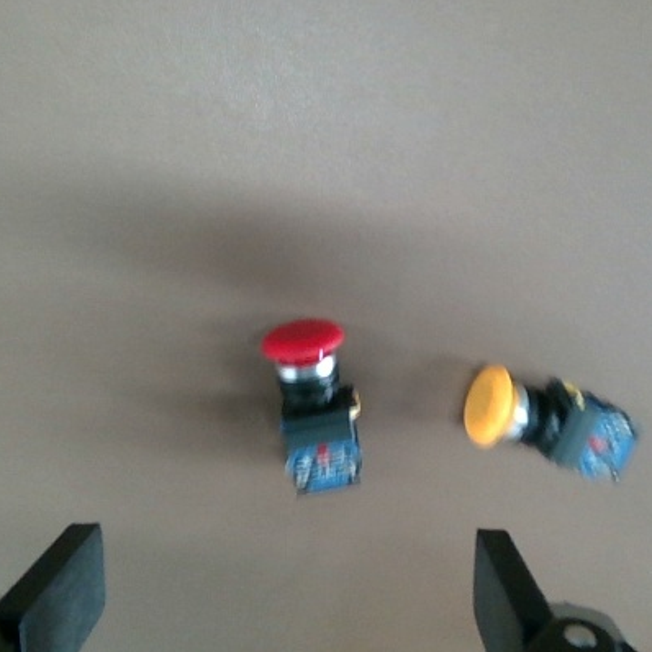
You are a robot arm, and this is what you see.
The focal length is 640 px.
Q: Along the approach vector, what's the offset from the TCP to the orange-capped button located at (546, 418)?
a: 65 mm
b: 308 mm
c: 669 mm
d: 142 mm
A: d
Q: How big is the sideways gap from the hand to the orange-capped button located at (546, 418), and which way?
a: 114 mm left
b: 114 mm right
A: b
